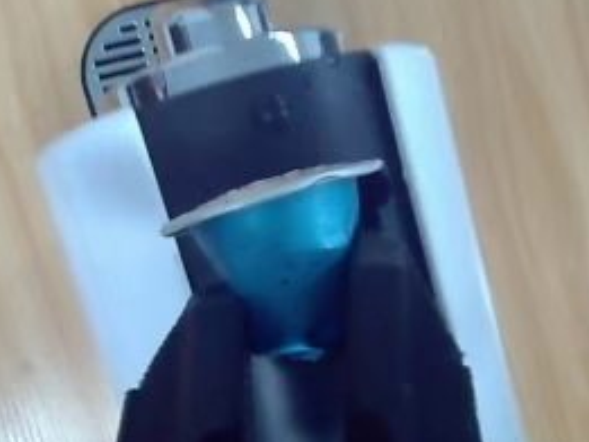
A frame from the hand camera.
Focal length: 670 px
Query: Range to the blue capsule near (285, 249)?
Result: 10.1 cm, roughly.
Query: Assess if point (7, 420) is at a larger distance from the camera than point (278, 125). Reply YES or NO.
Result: YES.
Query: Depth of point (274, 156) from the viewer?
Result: Point (274, 156) sits about 13.2 cm away.
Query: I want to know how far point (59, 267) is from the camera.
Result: Maybe 33.3 cm.
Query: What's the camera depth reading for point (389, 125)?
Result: The camera is 14.5 cm from point (389, 125).
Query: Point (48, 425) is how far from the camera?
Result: Its depth is about 33.1 cm.
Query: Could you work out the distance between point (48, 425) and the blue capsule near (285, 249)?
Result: The distance is about 27.9 cm.
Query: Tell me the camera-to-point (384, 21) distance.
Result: It's roughly 36.3 cm from the lens.
